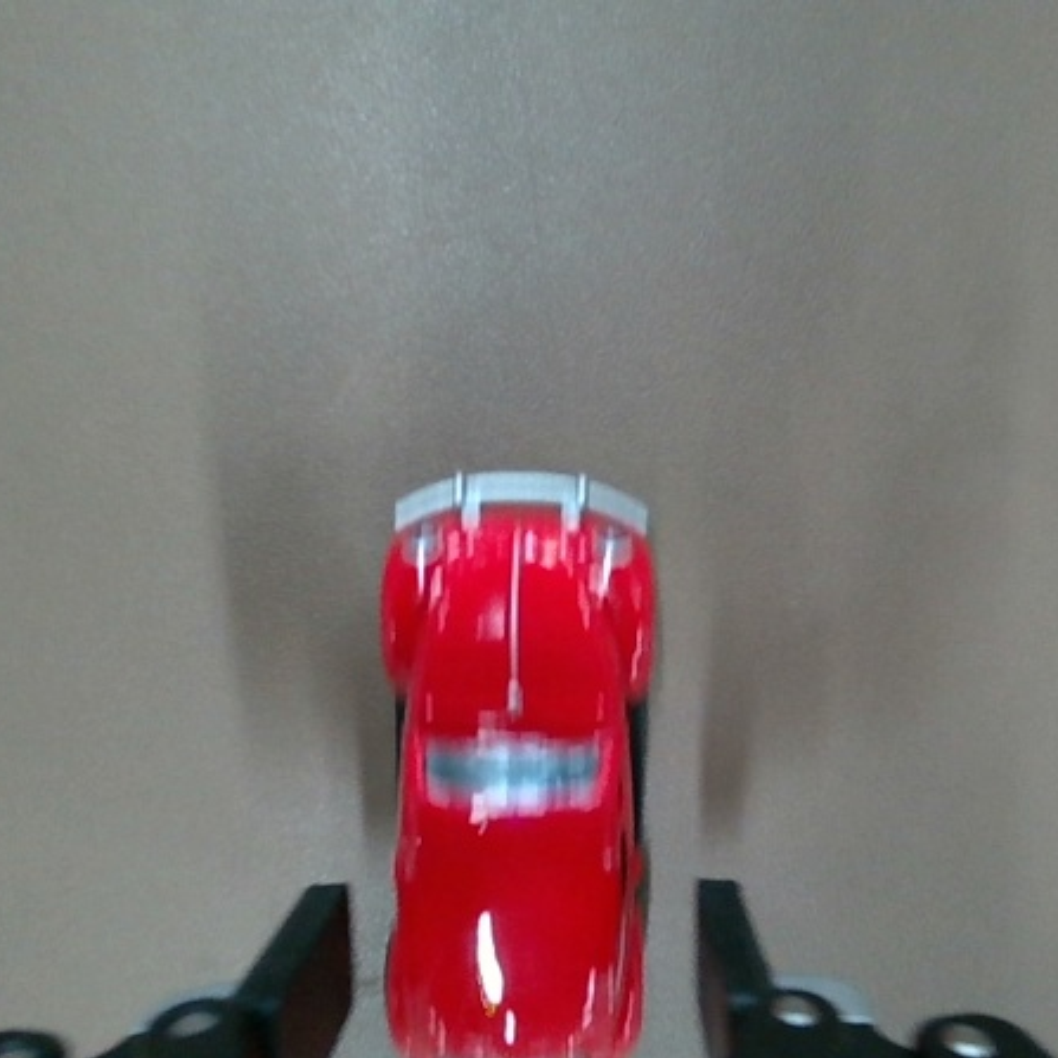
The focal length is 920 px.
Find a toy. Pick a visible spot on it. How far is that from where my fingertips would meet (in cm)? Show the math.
Where the fingertips would meet: pixel (524, 925), depth ~ 16.4 cm
Toy: pixel (519, 573), depth ~ 13.5 cm
Forward = object depth - fingertip depth = 13.5 - 16.4 = -2.9 cm
Right of the fingertips ~ 0.1 cm
Down from the fingertips ~ -6.3 cm
Total distance = sqrt(forward**2 + right**2 + down**2) = sqrt((-2.9)**2 + 0.1**2 + (-6.3)**2) = 6.9 cm
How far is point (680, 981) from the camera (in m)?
0.178
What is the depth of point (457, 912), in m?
0.133
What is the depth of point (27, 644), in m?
0.166
